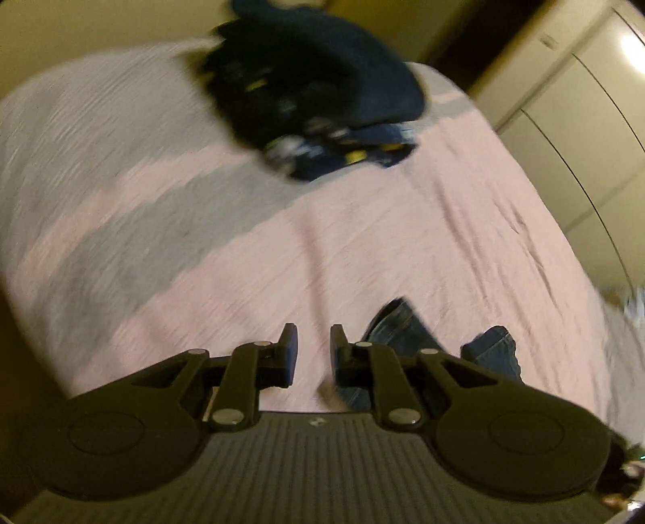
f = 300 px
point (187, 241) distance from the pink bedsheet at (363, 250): 178 mm
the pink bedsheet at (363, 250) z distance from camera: 317 mm
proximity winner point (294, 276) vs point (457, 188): point (294, 276)
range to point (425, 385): 82 mm
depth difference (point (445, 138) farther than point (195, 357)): 577 mm
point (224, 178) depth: 264 mm
